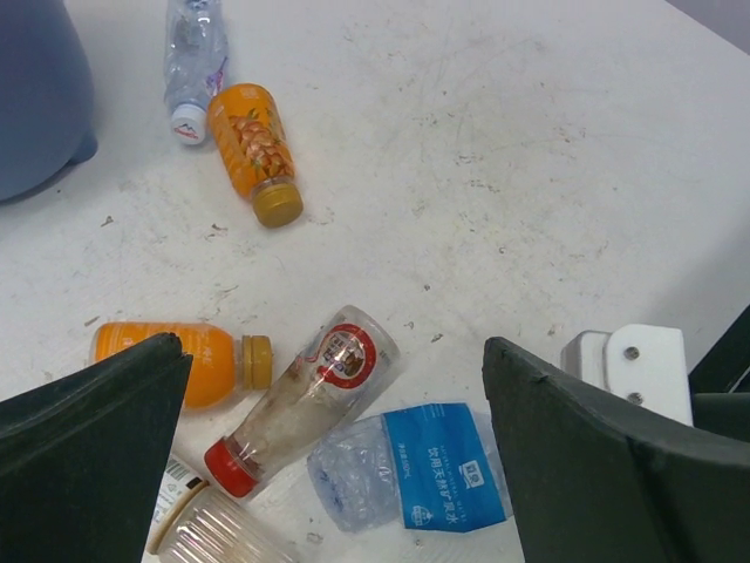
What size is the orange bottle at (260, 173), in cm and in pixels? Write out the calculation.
Real span: about 12.0 cm
Endpoints: (232, 87), (278, 225)
Span in the image = sqrt((278 - 232)^2 + (225 - 87)^2) = 145 px
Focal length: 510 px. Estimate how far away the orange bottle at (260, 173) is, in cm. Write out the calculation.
Depth = focal length * real span / span in the image = 510 * 12.0 / 145 = 42.2 cm
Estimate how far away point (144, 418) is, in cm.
12.0
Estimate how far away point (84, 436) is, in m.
0.093
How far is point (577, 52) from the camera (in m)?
0.549
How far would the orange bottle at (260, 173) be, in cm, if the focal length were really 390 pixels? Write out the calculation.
Depth = focal length * real span / span in the image = 390 * 12.0 / 145 = 32.3 cm
